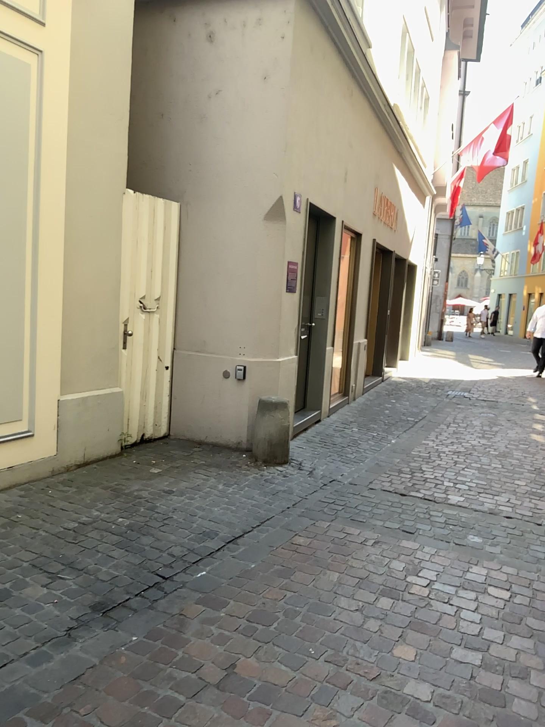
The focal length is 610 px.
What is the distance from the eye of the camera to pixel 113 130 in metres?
4.66

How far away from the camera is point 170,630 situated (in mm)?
2523

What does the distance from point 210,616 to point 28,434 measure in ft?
6.97

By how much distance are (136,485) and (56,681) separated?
2144mm

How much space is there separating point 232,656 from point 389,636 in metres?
0.69

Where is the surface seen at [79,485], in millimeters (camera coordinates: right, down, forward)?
(-1332, 852, 4168)

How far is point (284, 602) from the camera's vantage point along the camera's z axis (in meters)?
2.82

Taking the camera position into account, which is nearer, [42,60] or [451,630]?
[451,630]

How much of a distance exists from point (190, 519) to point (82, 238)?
220cm

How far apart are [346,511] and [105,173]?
10.0ft

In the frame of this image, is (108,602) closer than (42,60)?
Yes

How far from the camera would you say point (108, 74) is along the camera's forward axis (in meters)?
4.53

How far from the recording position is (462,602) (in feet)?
9.64

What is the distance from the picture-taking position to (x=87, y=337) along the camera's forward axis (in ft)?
15.2

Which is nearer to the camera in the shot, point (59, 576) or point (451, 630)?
point (451, 630)

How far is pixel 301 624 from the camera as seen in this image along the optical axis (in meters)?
2.62

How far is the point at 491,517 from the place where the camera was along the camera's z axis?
419cm

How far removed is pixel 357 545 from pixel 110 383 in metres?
2.43

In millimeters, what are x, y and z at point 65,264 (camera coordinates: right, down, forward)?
(-1487, -693, 4336)

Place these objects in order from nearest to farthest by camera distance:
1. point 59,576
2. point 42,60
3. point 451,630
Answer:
point 451,630, point 59,576, point 42,60

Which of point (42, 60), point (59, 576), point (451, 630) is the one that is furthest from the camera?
point (42, 60)

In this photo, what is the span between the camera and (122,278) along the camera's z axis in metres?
4.95

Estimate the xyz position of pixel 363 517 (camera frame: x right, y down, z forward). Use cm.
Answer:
(60, 104, 405)
